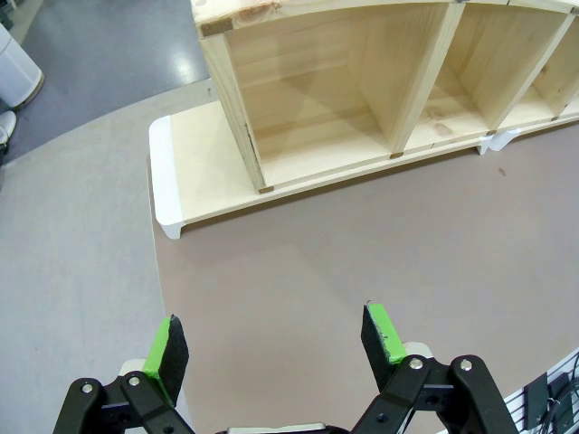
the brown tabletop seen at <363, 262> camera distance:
18.3 in
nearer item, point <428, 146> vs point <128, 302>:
Point <428, 146>
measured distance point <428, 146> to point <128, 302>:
52.2 in
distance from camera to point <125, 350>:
48.4 in
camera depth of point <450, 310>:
17.0 in
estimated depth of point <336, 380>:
16.3 in
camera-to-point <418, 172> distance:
19.9 in
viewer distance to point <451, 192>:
19.3 in
